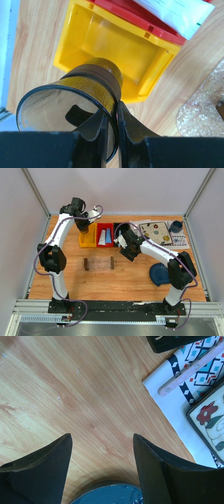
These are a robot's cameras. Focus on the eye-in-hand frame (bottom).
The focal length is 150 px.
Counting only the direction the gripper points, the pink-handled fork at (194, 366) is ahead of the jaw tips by 9.7 centimeters.
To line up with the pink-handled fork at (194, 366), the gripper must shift right.
